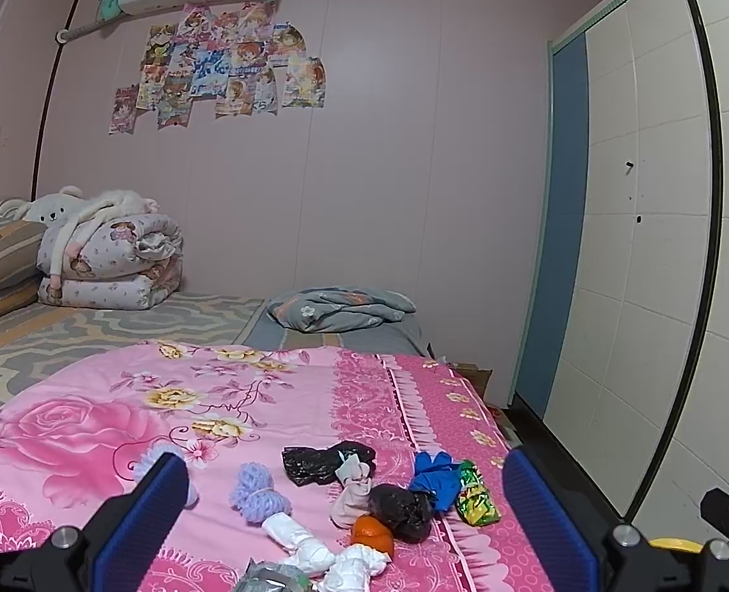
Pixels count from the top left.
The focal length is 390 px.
What's the distance from my viewpoint to the bed at 45,446? -> About 38.0 cm from the camera.
What's the distance from my viewpoint to the green snack packet at 475,494? -> About 42.2 cm from the camera.
What's the distance from my viewpoint to the lilac fluffy ball at 257,487? -> About 37.8 cm from the camera.
What's the distance from my viewpoint to the black plastic bag at 401,510? -> About 35.5 cm from the camera.
What's the distance from my viewpoint to the spot at 617,115? -> About 120.6 cm from the camera.
What's the distance from my viewpoint to the spot at 333,497? -> About 43.9 cm from the camera.
